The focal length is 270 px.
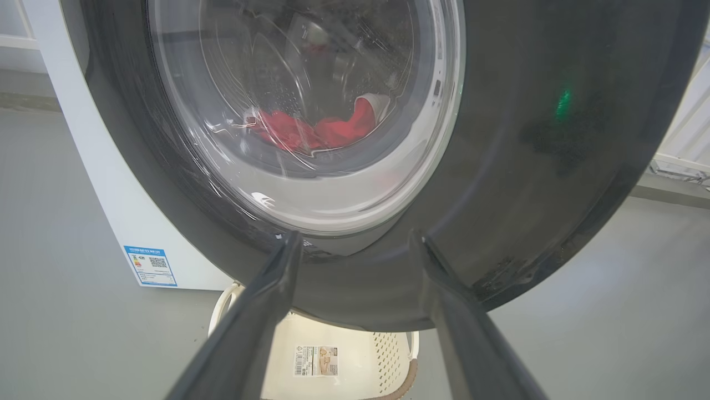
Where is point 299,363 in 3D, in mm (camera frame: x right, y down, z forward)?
(-104, 275, 492)

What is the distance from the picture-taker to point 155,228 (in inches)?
16.87

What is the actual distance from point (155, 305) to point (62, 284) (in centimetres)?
18.1

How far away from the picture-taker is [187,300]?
20.87 inches

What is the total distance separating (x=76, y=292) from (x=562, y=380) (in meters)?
1.049

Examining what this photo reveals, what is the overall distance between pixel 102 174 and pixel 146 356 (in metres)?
0.309

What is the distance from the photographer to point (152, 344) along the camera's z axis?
458mm

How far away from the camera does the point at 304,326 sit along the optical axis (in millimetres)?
544

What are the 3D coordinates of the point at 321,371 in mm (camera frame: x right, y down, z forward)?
(-63, 290, 493)

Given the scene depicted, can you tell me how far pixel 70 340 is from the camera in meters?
0.424

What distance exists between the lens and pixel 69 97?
0.301 metres

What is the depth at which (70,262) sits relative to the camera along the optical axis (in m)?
0.518

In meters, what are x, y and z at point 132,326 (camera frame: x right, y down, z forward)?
(-0.405, 0.203, 0.469)

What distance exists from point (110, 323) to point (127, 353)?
0.234ft

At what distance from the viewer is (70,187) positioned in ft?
2.124

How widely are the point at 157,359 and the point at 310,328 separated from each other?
266mm

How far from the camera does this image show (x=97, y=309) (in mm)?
472

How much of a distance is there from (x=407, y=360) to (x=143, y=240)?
475 millimetres
